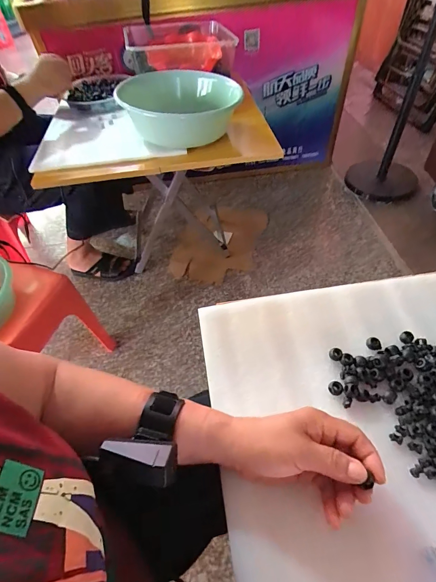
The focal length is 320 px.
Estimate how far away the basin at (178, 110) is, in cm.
83.5
